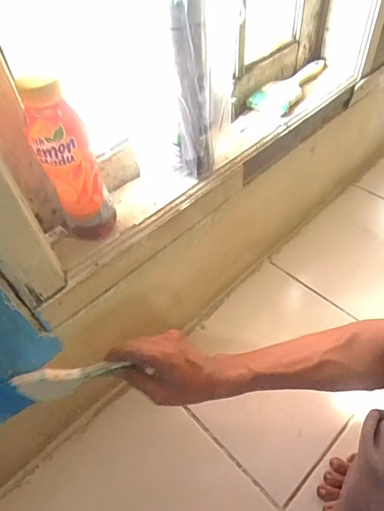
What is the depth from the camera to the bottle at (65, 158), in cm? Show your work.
Opposite edges: (27, 75), (105, 236)
True span across the line of sight: about 19.2 cm
Span in the image = sqrt((105 - 27)^2 + (236 - 75)^2) = 179 px
Focal length: about 370 px
Distance from the camera = focal length * true span / span in the image = 370 * 19.2 / 179 = 39.7 cm
